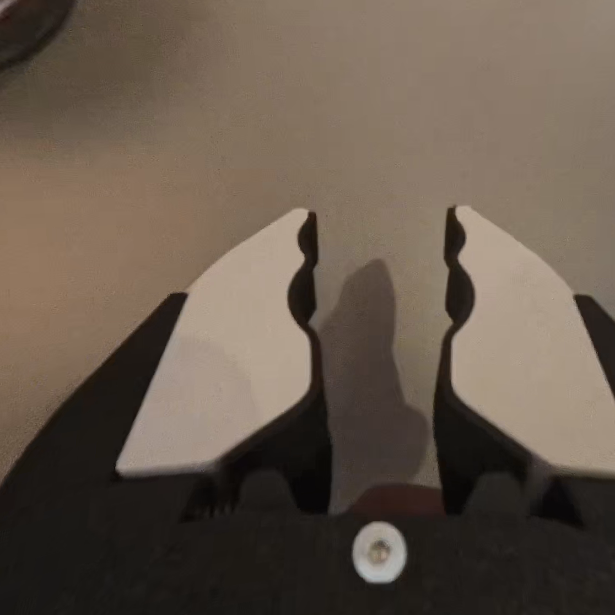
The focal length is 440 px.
Question: Say the depth of the surface at (x=286, y=427). [inches]
Answer: The depth is 2.8 inches.

Question: What's the camera depth reading for the surface at (x=523, y=257) (inches)?
Answer: Close to 3.8 inches.

Question: How far from the camera would you say the surface at (x=362, y=450) is (inches)?
Answer: About 7.3 inches from the camera.

Question: Range to the surface at (x=394, y=480) (inches)?
Answer: I'd estimate 7.2 inches.

Question: How much distance separates the camera from the surface at (x=258, y=158) (inches)?
Answer: Looks like 7.8 inches.

Question: how far away is the surface at (x=523, y=257) from the surface at (x=286, y=427)
[inches]
Answer: Around 2.6 inches, point to point.

Question: Compute the depth of the surface at (x=114, y=96) in camera coordinates. [inches]
Answer: 8.1 inches or so.

